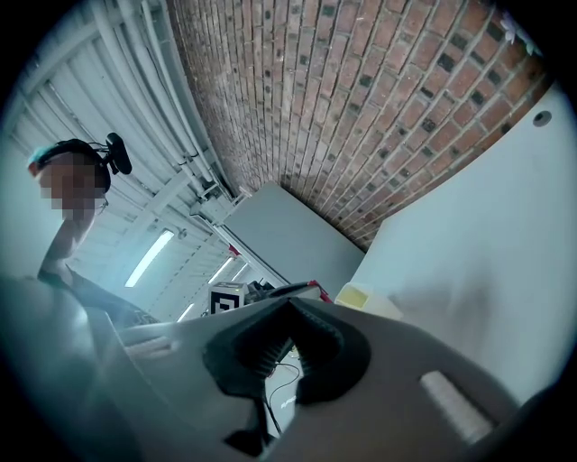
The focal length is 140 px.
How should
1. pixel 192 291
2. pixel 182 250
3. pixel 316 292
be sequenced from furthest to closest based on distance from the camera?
pixel 192 291
pixel 182 250
pixel 316 292

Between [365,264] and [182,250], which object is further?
[182,250]

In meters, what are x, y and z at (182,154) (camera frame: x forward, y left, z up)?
(1.150, 1.158, 0.811)

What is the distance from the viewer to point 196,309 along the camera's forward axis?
144.45 inches

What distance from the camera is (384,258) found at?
0.418 m

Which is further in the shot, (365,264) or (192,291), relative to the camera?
(192,291)

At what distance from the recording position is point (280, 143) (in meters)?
0.734

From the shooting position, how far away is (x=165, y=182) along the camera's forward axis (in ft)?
4.874

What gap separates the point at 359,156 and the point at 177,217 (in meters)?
2.791

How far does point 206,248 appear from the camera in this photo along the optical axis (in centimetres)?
332.2

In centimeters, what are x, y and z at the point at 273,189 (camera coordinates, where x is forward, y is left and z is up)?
(97.6, 11.5, 29.0)

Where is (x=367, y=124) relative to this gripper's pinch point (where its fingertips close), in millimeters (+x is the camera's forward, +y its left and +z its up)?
(265, -282, 424)

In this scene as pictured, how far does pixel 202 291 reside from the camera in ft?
12.690

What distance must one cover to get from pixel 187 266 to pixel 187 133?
328.0 centimetres

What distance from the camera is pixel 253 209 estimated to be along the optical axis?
908 millimetres

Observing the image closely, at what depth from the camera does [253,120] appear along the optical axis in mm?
697

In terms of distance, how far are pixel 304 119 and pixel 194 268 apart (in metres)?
4.231

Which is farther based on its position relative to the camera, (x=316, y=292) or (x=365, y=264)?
(x=365, y=264)

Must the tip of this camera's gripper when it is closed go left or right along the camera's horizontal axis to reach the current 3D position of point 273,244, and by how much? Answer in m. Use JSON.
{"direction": "left", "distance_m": 0.091}

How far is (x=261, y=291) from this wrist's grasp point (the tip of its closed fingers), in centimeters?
15.5

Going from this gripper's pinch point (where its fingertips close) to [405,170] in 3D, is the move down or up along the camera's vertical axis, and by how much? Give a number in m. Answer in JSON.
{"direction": "up", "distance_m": 0.272}

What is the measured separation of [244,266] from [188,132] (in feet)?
11.918

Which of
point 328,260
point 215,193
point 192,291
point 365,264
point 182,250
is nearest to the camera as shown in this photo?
point 365,264

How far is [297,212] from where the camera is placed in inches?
36.90

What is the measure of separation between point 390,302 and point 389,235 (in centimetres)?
36.8

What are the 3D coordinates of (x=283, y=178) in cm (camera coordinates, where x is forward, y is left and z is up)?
(100.8, 4.4, 39.2)

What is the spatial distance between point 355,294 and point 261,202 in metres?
0.806
